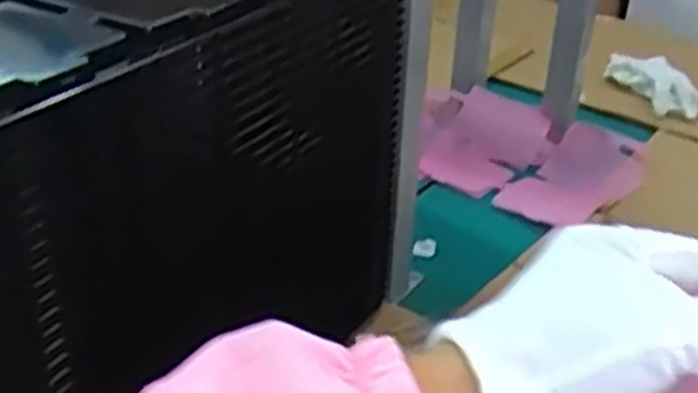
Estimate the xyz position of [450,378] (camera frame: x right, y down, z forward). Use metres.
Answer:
(0.029, 0.052, 0.251)

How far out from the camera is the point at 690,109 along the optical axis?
1015 mm

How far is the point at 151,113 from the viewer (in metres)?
0.372

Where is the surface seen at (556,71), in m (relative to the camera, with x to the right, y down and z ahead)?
(0.212, -0.128, 0.893)

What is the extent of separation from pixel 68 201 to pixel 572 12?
25.08 inches

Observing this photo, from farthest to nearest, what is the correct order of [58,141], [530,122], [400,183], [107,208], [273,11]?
1. [530,122]
2. [400,183]
3. [273,11]
4. [107,208]
5. [58,141]

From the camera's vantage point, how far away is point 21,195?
12.50 inches

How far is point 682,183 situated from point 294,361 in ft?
2.385

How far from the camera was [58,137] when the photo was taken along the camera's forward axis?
324 millimetres

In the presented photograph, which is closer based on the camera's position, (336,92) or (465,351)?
(465,351)

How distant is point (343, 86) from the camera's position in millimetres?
512

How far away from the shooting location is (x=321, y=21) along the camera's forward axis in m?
0.462

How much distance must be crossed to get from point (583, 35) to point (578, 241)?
2.092ft

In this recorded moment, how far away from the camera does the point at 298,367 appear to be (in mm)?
245

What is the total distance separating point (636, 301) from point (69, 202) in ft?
0.711

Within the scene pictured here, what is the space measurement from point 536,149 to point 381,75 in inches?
15.29

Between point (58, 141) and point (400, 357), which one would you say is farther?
point (58, 141)

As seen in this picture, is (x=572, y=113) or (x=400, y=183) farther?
(x=572, y=113)

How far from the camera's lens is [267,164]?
0.477m

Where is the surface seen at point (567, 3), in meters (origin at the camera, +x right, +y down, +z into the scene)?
(0.215, -0.190, 0.857)

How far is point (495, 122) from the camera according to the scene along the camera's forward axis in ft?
2.961

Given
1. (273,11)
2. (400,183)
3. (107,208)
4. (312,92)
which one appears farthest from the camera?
(400,183)

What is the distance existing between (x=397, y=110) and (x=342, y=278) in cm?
12.4
